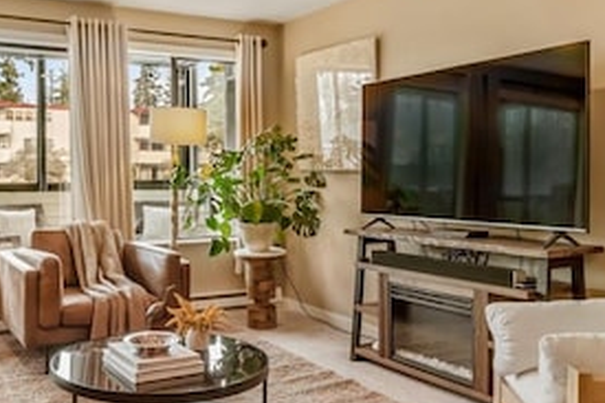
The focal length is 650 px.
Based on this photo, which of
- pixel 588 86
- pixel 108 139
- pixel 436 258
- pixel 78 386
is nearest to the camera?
pixel 78 386

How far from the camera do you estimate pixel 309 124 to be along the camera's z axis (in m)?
5.11

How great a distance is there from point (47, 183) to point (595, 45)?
367 centimetres

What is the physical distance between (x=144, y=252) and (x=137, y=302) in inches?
17.6

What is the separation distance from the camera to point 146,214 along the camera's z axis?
17.0ft

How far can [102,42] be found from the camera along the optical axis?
4549 millimetres

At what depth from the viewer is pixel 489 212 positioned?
3.43m

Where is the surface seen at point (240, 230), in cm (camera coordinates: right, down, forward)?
(-47, 20, 480)

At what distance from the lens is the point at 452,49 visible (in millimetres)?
4009

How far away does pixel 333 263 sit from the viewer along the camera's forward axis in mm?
4994

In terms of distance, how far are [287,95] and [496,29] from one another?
2.07m

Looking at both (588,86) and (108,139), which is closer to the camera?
(588,86)

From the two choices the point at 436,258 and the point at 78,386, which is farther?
the point at 436,258

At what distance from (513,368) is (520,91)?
4.52 feet

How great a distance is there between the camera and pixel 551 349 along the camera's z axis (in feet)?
6.61

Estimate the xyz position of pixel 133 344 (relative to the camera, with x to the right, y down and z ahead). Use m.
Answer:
(-0.67, 0.55, 2.51)

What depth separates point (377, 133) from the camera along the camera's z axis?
13.6ft

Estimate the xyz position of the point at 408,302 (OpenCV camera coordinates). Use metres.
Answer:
(0.57, 0.55, 3.78)

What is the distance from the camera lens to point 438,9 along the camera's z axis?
160 inches

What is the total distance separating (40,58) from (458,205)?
315cm

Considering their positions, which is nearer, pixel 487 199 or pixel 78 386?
pixel 78 386

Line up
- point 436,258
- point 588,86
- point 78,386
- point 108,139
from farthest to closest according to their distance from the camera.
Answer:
point 108,139, point 436,258, point 588,86, point 78,386

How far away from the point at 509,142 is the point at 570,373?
62.7 inches
